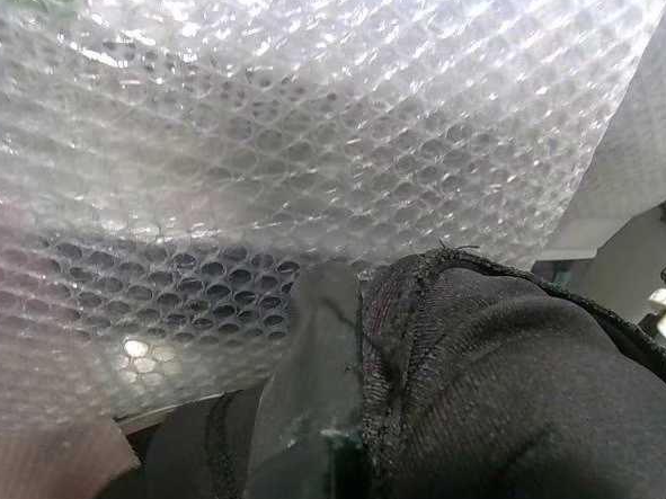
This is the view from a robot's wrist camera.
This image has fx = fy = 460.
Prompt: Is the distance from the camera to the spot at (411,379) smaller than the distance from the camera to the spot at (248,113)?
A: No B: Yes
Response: B

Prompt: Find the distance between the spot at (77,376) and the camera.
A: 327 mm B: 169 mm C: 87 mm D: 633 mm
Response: B

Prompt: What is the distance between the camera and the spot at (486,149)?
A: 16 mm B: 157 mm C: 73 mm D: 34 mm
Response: B

